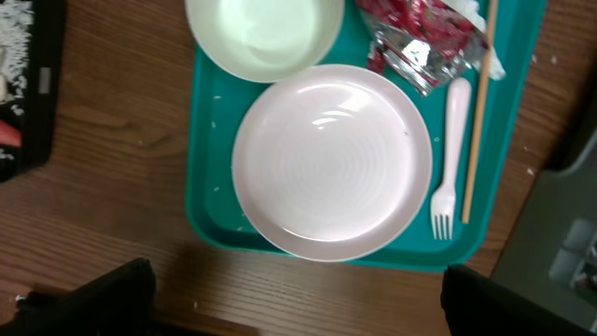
[request] how far away is the spot at 504,75 from the camera in this shot
[reply] 290 millimetres
[request] Give me the depth of the spot at 300,274.
[reply] 327 millimetres
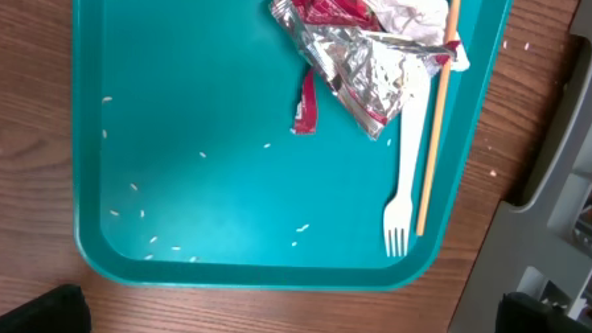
[request] how far away is the spot at 492,315 from the camera in this shot
[reply] 394 millimetres
[request] Give me the depth of the spot at 397,152.
[reply] 357 millimetres
